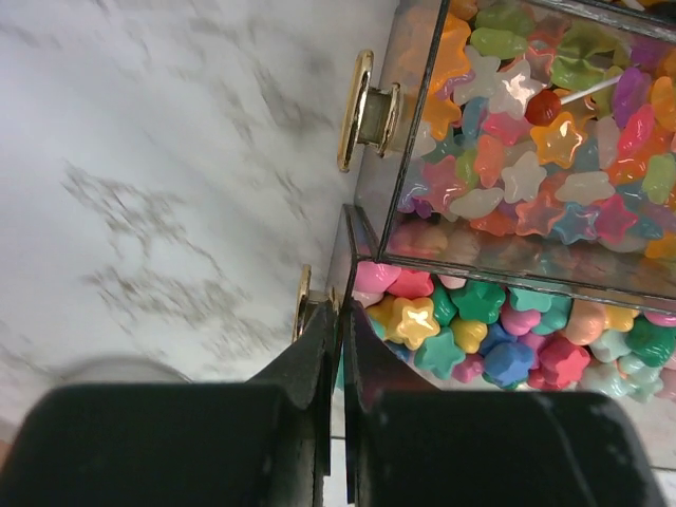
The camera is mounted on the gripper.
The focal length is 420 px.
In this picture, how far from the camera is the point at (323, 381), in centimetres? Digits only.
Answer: 7.7
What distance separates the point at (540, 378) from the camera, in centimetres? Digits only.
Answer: 19.5
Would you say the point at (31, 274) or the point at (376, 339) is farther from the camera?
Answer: point at (31, 274)
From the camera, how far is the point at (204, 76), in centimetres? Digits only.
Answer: 16.1
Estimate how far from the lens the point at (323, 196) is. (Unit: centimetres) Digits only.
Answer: 18.5
